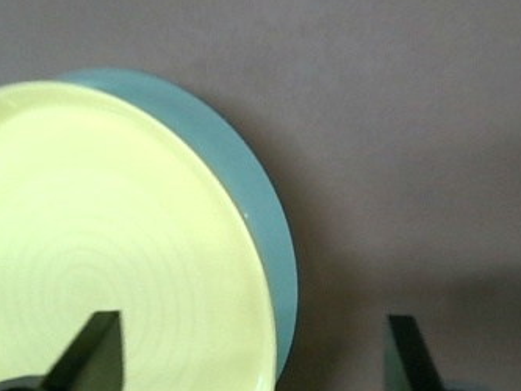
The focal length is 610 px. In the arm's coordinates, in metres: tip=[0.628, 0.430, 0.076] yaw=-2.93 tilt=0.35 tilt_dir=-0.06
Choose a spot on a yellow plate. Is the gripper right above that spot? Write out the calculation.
Yellow plate: pixel (49, 205)
Where the gripper would land: (334, 269)
Error right in the image ≈ -0.121 m
Error up in the image ≈ 0.023 m
Image right, in the arm's axes = (cos(yaw), sin(yaw)) = (cos(-2.93), sin(-2.93)) = (-0.978, -0.210)
Image up, in the arm's axes = (-sin(yaw), cos(yaw)) = (0.210, -0.978)
Move = error right × image right + error up × image up = -0.121 × (-0.978, -0.210) + 0.023 × (0.210, -0.978) = (0.123, 0.003) m
Target = tip + move = (0.628, 0.430) + (0.123, 0.003) = (0.751, 0.433) m
Length of the move = √(0.123² + 0.003²) = 0.123 m
Lined up (within 0.02 m)? 0.123 ≥ 0.02, so no
